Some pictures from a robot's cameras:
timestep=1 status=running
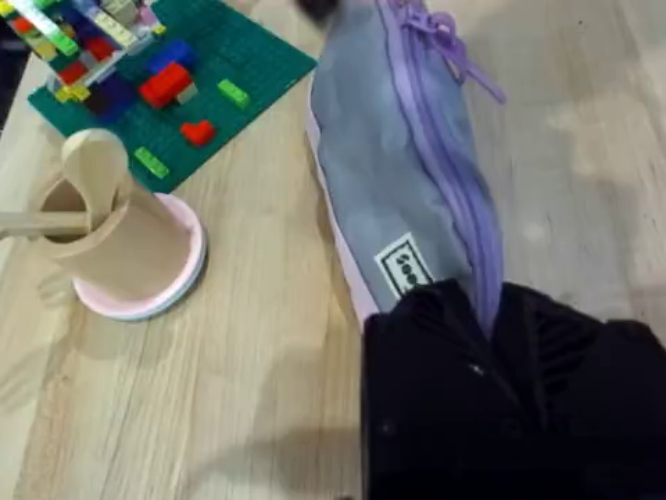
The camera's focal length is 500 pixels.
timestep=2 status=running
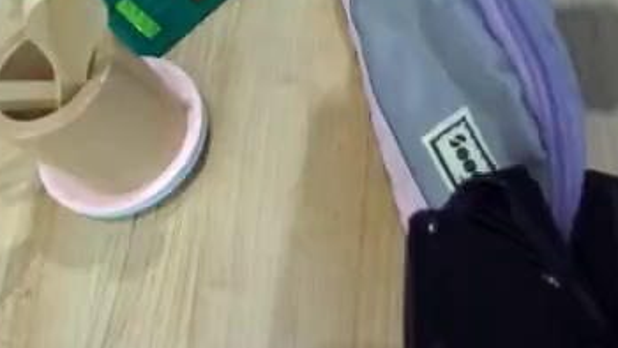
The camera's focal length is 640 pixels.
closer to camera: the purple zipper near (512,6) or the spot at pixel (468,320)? The spot at pixel (468,320)
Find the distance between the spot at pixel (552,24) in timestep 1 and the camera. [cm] 34.5 centimeters
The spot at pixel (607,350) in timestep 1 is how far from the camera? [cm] 12.8 centimeters
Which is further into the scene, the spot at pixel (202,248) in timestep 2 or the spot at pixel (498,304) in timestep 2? The spot at pixel (202,248) in timestep 2
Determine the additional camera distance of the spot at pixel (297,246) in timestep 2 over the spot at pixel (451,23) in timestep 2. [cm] 8.5 centimeters
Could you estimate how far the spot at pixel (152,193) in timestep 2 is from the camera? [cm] 29.1 centimeters
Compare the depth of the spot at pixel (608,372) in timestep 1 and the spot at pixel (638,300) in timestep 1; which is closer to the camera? The spot at pixel (608,372) in timestep 1
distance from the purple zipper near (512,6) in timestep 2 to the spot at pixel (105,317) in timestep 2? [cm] 21.2 centimeters
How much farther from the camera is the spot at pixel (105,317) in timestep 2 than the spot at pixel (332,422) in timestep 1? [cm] 3.9 centimeters
